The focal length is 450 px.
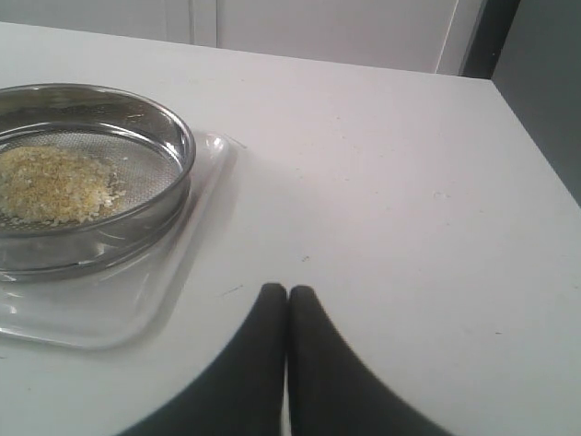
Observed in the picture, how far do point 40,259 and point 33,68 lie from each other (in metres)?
0.394

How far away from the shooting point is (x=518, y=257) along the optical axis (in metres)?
0.376

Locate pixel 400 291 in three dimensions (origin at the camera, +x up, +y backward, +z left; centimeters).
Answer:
(-5.4, -33.5, -8.1)

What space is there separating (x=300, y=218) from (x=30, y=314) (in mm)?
207

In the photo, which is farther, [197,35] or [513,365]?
[197,35]

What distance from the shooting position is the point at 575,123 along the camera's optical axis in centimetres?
48.4

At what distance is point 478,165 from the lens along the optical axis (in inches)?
19.01

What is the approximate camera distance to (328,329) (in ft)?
0.309

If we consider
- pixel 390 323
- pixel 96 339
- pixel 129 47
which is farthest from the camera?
pixel 129 47

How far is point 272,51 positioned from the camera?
82.7 centimetres

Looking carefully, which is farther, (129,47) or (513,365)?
(129,47)

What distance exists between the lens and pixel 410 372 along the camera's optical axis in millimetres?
285

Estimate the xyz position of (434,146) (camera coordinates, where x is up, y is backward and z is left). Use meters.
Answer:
(0.081, -0.508, -0.161)

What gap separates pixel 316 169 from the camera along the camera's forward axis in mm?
451

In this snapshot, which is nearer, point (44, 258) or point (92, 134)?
point (44, 258)

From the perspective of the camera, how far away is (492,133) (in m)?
0.544

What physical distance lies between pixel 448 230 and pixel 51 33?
63.2cm

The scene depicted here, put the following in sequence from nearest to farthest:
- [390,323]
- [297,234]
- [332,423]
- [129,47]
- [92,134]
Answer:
[332,423], [390,323], [297,234], [92,134], [129,47]

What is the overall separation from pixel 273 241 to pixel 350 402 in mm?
296

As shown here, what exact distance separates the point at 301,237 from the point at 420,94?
0.349 m

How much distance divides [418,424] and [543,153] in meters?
0.537

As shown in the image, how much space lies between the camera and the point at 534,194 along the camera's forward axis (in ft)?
1.472

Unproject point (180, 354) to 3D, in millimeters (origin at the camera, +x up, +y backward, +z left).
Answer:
(-83, -281, 67)
